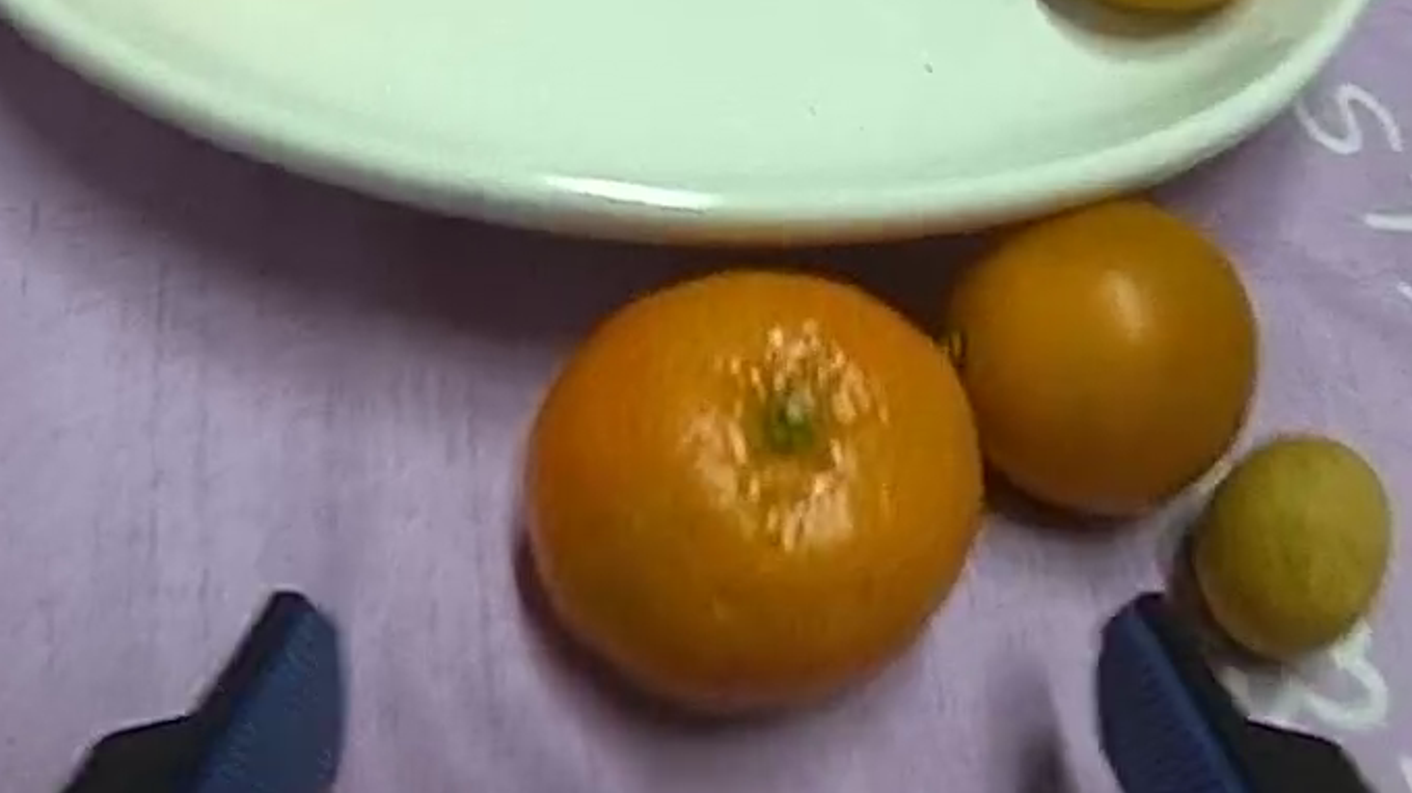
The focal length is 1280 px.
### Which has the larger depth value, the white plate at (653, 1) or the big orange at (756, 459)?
the white plate

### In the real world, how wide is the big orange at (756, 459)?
4.4 cm

